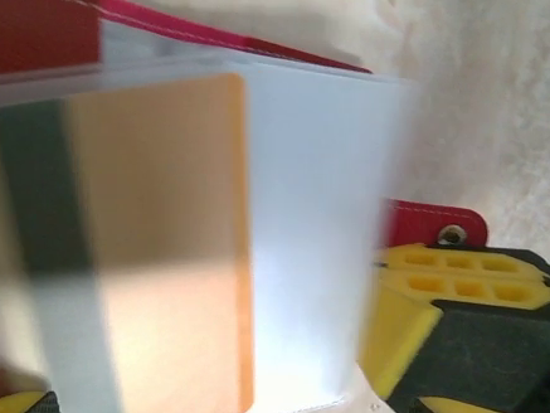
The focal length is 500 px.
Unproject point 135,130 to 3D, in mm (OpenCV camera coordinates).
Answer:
(-24, -13, 85)

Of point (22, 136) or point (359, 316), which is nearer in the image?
point (22, 136)

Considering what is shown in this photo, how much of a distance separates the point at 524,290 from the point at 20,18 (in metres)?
0.145

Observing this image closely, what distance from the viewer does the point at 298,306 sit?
0.148 metres

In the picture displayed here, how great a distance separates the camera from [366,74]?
0.545 ft

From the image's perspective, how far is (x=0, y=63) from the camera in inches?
2.86

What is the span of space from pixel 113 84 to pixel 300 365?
0.107 metres

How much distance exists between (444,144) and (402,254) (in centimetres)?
8.3

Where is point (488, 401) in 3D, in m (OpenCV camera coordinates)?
(0.060, 0.055, 0.142)

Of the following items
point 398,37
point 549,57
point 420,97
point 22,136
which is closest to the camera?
point 22,136

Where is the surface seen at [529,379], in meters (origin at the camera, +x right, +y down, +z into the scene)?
(0.069, 0.047, 0.138)

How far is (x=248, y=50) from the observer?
0.398 feet

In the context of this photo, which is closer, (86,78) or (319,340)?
(86,78)

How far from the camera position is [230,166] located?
0.109m

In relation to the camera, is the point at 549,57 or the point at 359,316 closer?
the point at 359,316

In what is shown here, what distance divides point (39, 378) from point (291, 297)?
77 mm

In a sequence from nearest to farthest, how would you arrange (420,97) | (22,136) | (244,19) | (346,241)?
(22,136) < (244,19) < (346,241) < (420,97)

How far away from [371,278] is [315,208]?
0.111ft

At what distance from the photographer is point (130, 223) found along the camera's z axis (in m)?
0.088

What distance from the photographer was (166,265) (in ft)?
0.320

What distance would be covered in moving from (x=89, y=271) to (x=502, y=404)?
0.121 metres

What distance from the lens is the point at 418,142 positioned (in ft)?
0.694

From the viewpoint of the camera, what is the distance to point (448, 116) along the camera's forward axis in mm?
230
